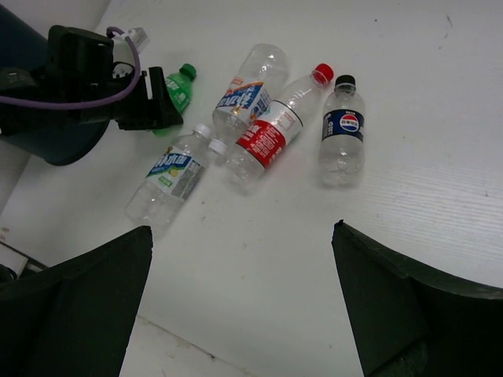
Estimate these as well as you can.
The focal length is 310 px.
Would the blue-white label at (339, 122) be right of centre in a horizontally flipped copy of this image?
no
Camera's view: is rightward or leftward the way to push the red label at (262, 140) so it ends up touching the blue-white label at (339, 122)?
rightward
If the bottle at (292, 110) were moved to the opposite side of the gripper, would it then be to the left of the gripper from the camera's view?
yes
